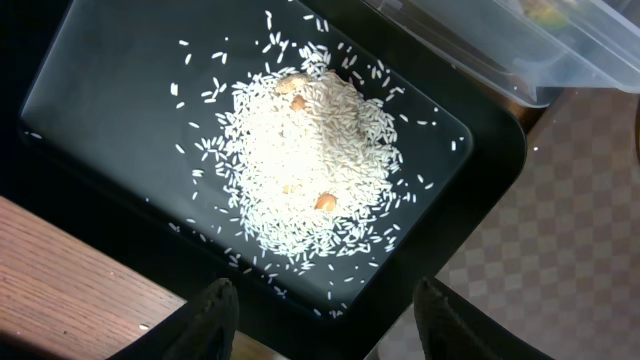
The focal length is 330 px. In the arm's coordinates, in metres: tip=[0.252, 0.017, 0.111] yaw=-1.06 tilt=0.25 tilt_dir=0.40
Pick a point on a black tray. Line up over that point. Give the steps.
Black tray: pixel (107, 216)
Going straight down, the gripper lands at: (315, 196)
Gap right in the image ≈ -0.130 m
Gap up in the image ≈ -0.012 m
Image right, in the arm's axes = (cos(yaw), sin(yaw)) = (cos(-1.06), sin(-1.06)) = (0.489, -0.872)
Image up, in the arm's axes = (-sin(yaw), cos(yaw)) = (0.872, 0.489)
Move = gap right × image right + gap up × image up = -0.130 × (0.489, -0.872) + (-0.012) × (0.872, 0.489) = (-0.074, 0.107) m
Goal = tip + move = (0.252, 0.017) + (-0.074, 0.107) = (0.178, 0.124) m
Distance to move = √((-0.074)² + 0.107²) = 0.130 m
Lined up before moving (within 0.02 m)? 0.130 ≥ 0.02, so no
